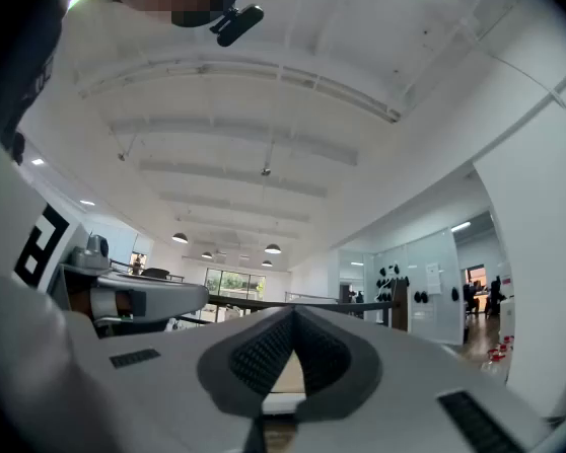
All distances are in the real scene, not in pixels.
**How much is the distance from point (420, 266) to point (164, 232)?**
9.16 meters

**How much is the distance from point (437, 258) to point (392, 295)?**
2.16 meters

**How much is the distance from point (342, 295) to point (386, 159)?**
2.55 meters

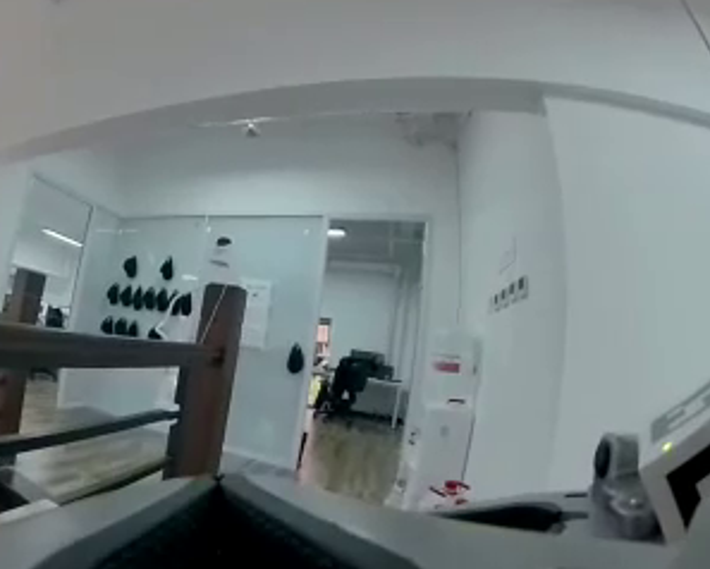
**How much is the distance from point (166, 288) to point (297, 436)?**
2.09 meters

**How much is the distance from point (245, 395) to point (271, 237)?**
1.59 meters

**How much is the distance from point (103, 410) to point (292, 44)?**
3.94 meters

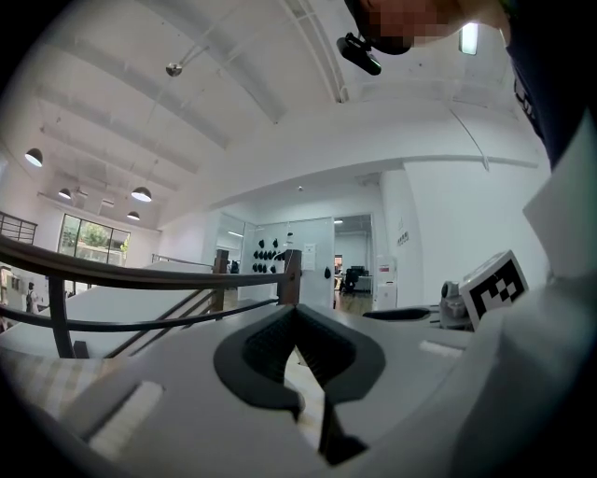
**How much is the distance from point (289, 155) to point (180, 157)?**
3.45 meters

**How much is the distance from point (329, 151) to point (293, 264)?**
1.41 meters

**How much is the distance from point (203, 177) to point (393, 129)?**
3.95 meters

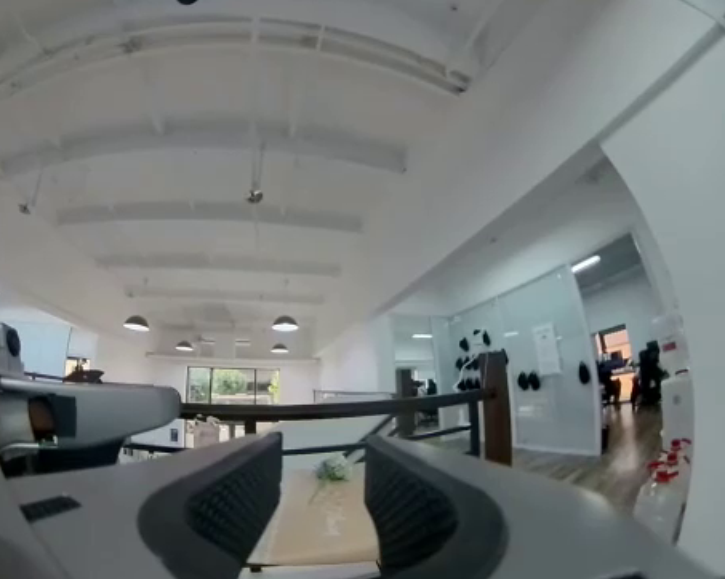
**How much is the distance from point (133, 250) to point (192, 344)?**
3.56 meters

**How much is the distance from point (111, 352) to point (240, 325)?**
3.80 meters

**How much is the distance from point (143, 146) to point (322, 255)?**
3.57 meters

